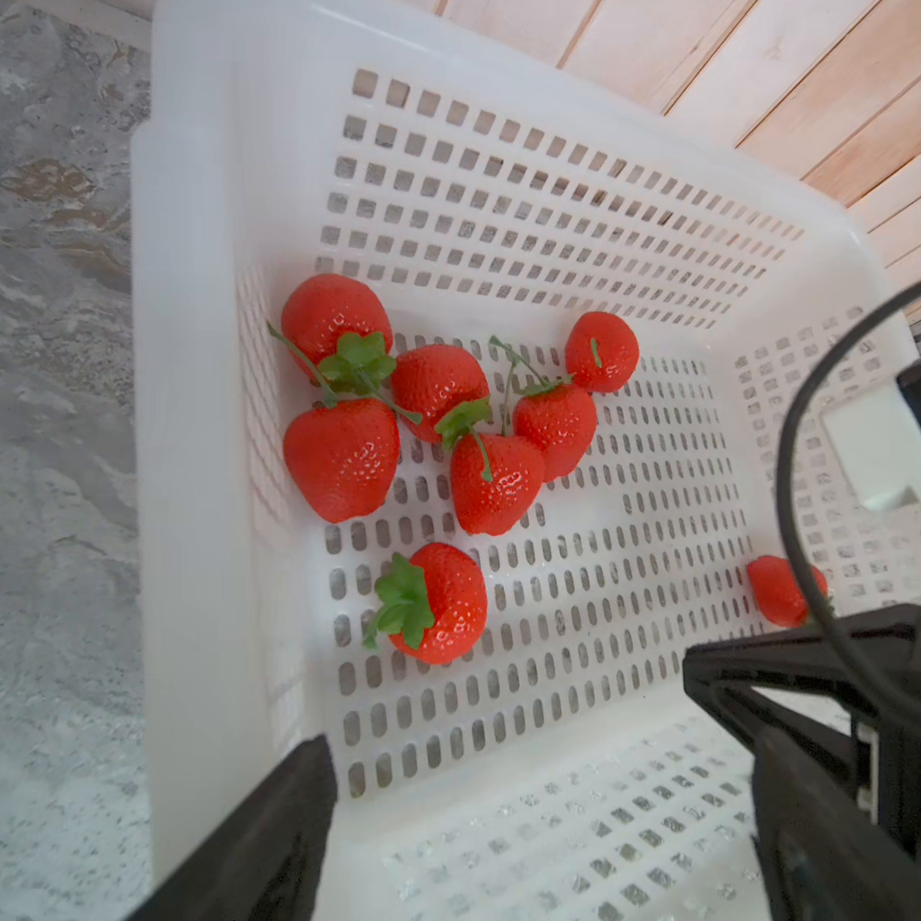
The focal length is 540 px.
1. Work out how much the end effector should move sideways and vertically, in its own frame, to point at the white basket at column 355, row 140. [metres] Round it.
left: 0.06 m, up: 0.09 m
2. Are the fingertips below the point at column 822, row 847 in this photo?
no
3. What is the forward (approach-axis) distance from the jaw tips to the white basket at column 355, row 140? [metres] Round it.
0.13 m
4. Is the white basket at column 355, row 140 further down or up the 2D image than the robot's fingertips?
up
